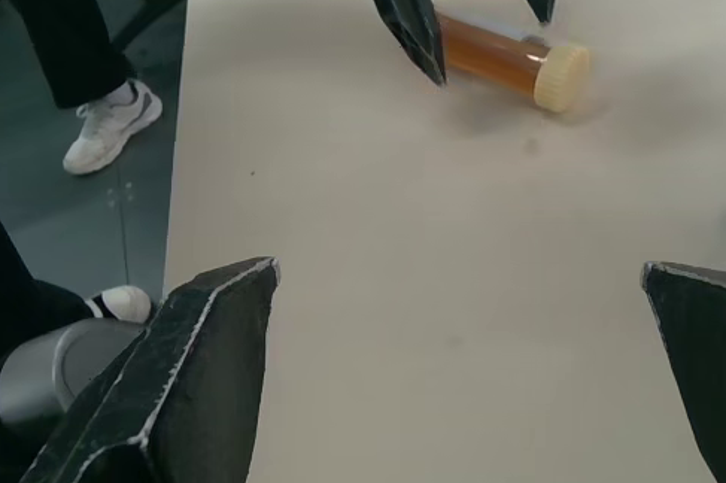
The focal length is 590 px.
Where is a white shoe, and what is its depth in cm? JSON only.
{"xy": [112, 124], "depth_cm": 135.3}
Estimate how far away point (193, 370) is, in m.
0.064
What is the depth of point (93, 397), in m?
0.060
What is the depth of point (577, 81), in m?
0.281
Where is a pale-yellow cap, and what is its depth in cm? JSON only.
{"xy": [562, 75], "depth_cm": 27.1}
